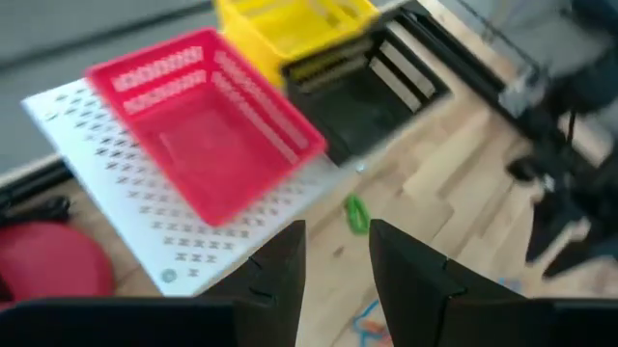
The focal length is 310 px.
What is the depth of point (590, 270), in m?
0.505
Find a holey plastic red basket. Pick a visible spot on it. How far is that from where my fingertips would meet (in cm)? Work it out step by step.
Where the fingertips would meet: pixel (340, 231), depth ≈ 11.0 cm
Holey plastic red basket: pixel (208, 136), depth ≈ 29.0 cm
Ahead = object depth - fingertip depth = 29.0 - 11.0 = 18.0 cm
Right of the fingertips ≈ -10.6 cm
Down from the fingertips ≈ -5.7 cm
Distance = √(ahead² + right² + down²) = √(18.0² + (-10.6)² + (-5.7)²) = 21.7 cm
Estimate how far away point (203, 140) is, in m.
0.287
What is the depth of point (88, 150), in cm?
25.6
